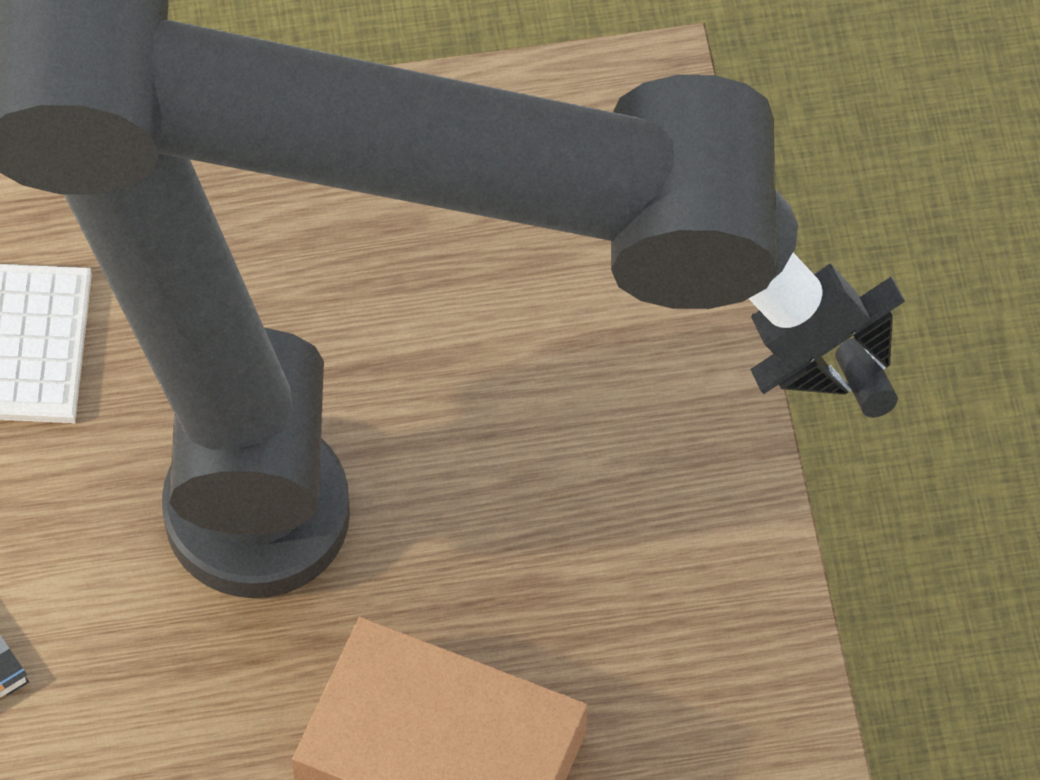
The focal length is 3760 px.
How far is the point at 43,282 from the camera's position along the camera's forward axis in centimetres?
291.3

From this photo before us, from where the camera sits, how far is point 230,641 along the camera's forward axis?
2.80m

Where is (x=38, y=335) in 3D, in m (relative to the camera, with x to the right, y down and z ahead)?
(-0.370, -0.042, 2.893)

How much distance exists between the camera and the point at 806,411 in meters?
3.74

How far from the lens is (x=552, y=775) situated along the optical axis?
8.815 feet

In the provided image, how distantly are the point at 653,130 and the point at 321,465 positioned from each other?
20.82 inches

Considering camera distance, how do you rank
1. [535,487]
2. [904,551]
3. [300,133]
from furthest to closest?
[904,551] > [535,487] > [300,133]

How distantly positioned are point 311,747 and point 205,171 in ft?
1.72

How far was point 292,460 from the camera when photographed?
2662mm

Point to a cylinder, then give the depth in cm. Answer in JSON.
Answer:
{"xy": [866, 380], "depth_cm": 261.2}

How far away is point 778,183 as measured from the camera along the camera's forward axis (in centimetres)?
385.5

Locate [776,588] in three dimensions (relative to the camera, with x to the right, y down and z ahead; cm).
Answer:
(19.2, 14.8, 282.0)

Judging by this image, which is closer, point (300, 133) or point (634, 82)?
point (300, 133)

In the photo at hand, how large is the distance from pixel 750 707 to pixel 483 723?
209mm

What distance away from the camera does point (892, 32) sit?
12.927 ft

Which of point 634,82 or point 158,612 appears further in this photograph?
point 634,82

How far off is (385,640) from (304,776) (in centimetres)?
11.4

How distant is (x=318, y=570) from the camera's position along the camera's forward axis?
280.9 centimetres
